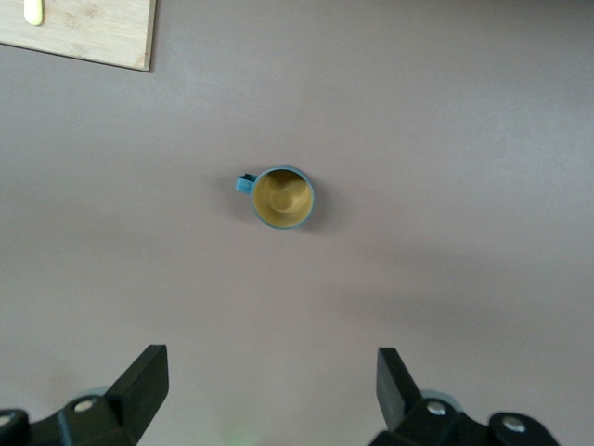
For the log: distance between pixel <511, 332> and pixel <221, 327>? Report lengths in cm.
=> About 49.2 centimetres.
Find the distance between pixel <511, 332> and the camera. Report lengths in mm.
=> That's 598 millimetres.
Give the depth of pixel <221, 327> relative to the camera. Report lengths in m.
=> That's 0.620 metres.
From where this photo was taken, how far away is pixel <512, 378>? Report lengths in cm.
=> 61.7 centimetres from the camera.
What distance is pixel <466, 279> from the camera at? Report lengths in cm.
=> Estimated at 58.1 centimetres.
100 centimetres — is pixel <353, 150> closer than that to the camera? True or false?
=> true
